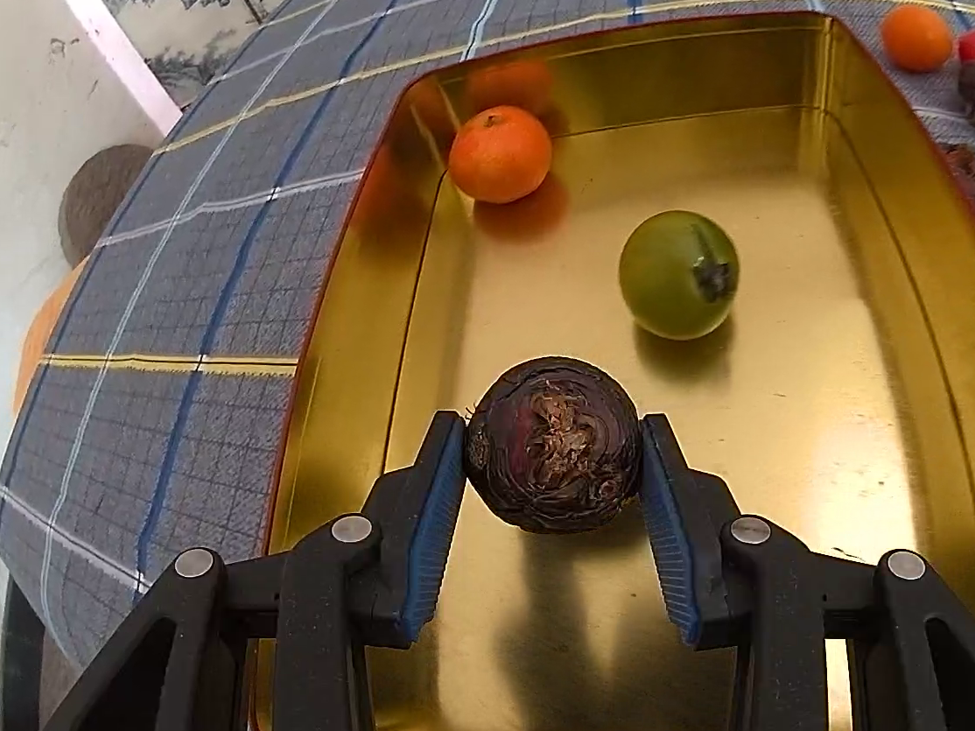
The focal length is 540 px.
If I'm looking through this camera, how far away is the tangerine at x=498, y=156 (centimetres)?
19.3 cm
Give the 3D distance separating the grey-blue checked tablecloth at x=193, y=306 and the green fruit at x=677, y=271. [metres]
0.244 m
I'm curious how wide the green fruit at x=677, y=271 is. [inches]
1.3 in
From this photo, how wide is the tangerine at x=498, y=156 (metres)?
0.041 m
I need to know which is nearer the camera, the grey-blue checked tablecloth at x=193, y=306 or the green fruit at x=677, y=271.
the green fruit
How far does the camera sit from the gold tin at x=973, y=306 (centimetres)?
10.7 cm
